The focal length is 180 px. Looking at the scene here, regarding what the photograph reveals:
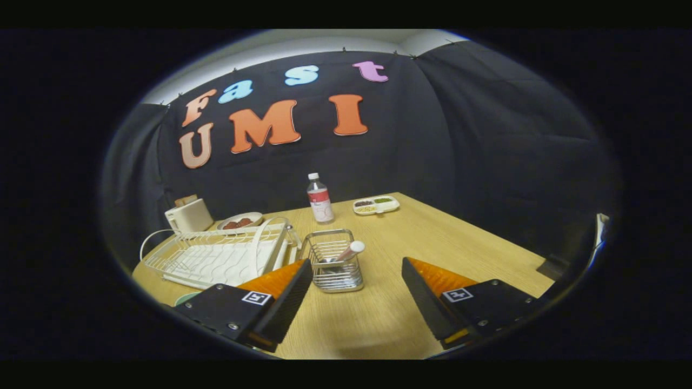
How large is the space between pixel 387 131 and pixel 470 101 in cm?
48.4

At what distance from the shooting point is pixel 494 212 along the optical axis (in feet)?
2.10

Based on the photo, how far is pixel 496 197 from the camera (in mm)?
620

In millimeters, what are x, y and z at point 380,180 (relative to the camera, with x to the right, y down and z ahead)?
(138, -112, 796)

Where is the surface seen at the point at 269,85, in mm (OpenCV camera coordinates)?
(-394, -653, 613)

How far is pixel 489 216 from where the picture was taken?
2.210 ft

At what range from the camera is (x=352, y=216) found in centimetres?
56.9

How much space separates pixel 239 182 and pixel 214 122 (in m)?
0.42

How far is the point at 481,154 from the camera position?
63.7cm

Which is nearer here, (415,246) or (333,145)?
(415,246)

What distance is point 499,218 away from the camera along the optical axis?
621 millimetres

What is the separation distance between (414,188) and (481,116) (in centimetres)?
55.5

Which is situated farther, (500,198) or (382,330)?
(500,198)

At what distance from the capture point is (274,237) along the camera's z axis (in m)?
0.45

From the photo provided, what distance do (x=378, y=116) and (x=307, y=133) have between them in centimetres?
33.5

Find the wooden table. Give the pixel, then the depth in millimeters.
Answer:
(389, 248), 356 millimeters

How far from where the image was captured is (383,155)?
2.520ft

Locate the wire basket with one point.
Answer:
[333, 260]

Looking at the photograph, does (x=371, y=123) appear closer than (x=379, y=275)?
No
